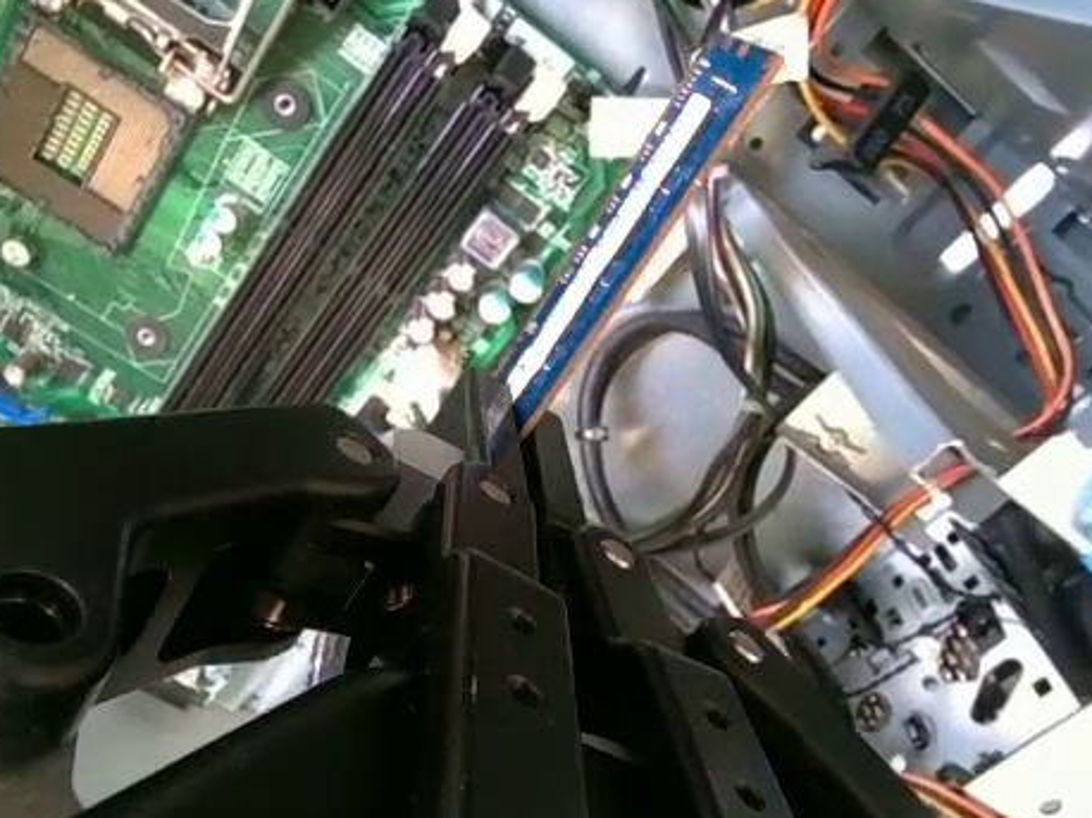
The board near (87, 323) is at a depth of 0.26 m.
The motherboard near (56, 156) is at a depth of 0.23 m.
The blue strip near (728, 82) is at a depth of 0.13 m.
